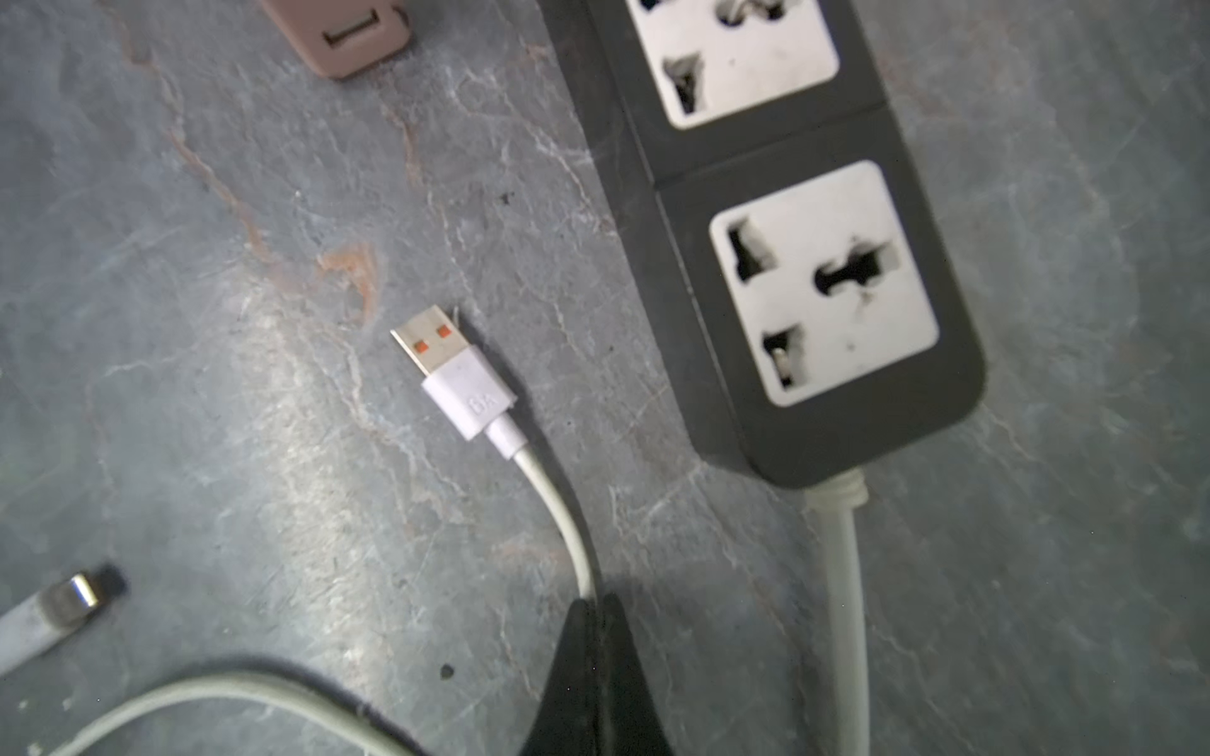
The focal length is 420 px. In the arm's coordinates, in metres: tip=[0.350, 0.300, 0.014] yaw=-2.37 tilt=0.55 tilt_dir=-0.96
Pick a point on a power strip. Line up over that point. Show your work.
Power strip: at (791, 271)
Going straight down, the gripper lands at: (594, 607)
Gap right in the picture: about 0.032 m
Gap up in the picture: about 0.067 m
Picture right, in the arm's axes = (cos(yaw), sin(yaw)) = (cos(-2.37), sin(-2.37)) = (-0.717, -0.697)
Picture up, in the arm's axes = (-sin(yaw), cos(yaw)) = (0.697, -0.717)
Move = gap right * picture right + gap up * picture up = 0.032 * (-0.717, -0.697) + 0.067 * (0.697, -0.717) = (0.024, -0.070) m
New position = tip + move = (0.350, 0.300) + (0.024, -0.070) = (0.374, 0.230) m
Distance to move = sqrt(0.024^2 + (-0.070)^2) = 0.074 m
Lined up to begin with (within 0.02 m)? 0.074 >= 0.02, so no
